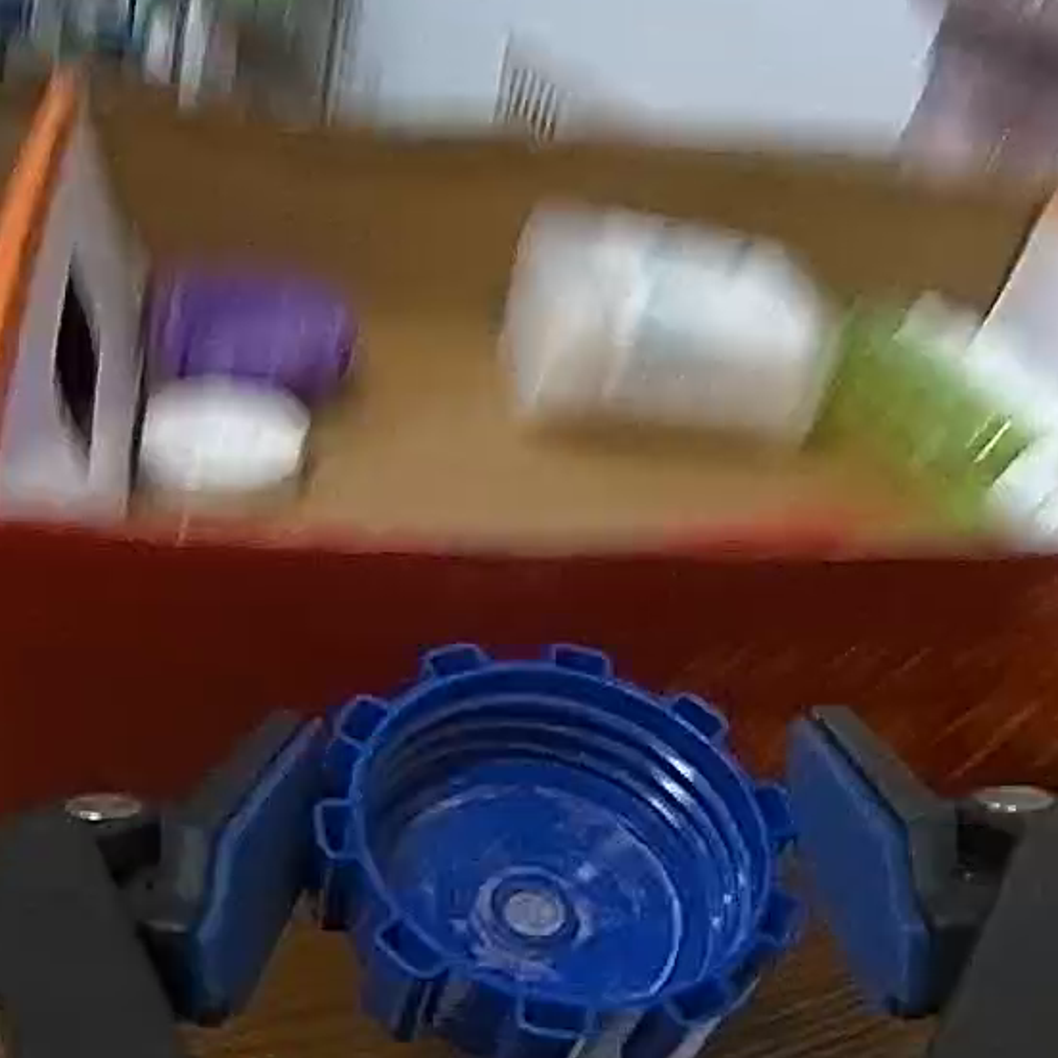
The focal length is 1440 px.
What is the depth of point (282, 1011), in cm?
20.4
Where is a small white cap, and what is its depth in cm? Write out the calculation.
Location: (213, 437)
Endpoints: (140, 441), (305, 441)
Span in the image = 305 − 140 = 165 px
Real span ≈ 4.0 cm
Distance = focal length × real span / span in the image = 1440 × 4.0 / 165 = 34.9 cm
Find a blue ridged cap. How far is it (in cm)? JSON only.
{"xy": [554, 863], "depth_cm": 14.3}
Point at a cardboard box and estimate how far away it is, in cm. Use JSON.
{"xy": [117, 637], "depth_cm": 19.9}
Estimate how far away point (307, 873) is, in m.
0.128
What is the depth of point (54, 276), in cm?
29.6
